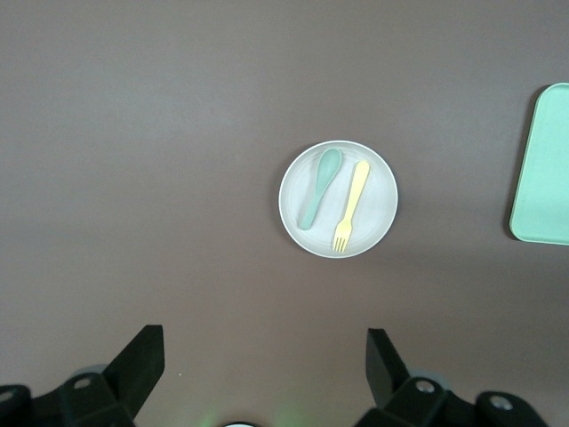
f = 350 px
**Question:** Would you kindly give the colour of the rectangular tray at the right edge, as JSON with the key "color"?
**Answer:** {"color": "mint green"}

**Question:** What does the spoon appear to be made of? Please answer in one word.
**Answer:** Plastic

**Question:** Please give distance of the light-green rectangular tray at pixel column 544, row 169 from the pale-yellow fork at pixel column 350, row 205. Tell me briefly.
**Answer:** About 334 mm, straight-line.

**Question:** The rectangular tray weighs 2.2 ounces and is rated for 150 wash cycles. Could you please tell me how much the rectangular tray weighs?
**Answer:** The rectangular tray weighs 2.2 ounces.

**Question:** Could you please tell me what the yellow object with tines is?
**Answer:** A fork

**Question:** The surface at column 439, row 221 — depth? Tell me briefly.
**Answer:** Approximately 605 mm.

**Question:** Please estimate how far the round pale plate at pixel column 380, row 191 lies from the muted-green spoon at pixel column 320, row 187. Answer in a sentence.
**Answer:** The distance is about 106 mm.

